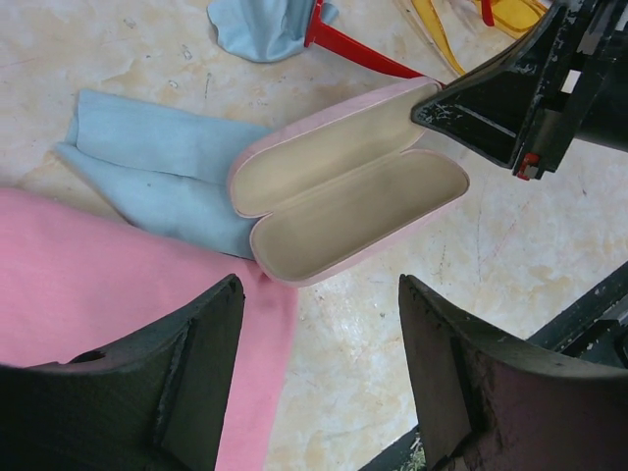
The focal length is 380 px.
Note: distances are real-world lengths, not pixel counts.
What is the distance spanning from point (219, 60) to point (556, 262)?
0.34 metres

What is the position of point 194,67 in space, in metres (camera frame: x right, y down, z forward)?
(-0.085, -0.115, 0.259)

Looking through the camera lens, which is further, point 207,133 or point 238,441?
point 207,133

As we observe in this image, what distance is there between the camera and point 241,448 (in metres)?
0.23

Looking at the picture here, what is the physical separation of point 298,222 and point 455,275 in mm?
144

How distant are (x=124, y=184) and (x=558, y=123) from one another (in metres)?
0.25

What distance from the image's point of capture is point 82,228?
20.1cm

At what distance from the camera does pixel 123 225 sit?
0.701 feet

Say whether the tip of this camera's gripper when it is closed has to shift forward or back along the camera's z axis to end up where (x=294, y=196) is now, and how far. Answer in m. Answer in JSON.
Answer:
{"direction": "forward", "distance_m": 0.113}

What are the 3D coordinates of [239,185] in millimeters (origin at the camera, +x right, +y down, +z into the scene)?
(-46, -29, 221)

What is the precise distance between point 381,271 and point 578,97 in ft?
0.53

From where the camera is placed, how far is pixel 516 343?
0.08 m

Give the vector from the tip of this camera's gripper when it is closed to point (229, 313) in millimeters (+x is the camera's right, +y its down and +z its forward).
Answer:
(-31, 6, -22)

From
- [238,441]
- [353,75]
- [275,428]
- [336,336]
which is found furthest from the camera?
[353,75]

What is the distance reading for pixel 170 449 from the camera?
0.261ft

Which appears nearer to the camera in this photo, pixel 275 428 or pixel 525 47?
pixel 525 47

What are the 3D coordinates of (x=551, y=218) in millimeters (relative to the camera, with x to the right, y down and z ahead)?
(222, -17, 362)

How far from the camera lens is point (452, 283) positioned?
12.27 inches

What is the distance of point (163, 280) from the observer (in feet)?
0.70

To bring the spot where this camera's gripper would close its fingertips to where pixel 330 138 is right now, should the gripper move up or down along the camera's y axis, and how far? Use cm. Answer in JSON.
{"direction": "up", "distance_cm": 8.1}

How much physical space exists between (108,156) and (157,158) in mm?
27

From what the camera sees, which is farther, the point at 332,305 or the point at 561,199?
the point at 561,199

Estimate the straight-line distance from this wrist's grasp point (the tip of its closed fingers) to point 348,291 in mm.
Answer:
132

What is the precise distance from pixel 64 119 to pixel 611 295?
49.3 centimetres

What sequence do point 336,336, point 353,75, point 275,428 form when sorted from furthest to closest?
point 353,75, point 336,336, point 275,428

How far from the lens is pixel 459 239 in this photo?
12.58 inches

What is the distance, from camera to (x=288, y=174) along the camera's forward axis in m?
0.25
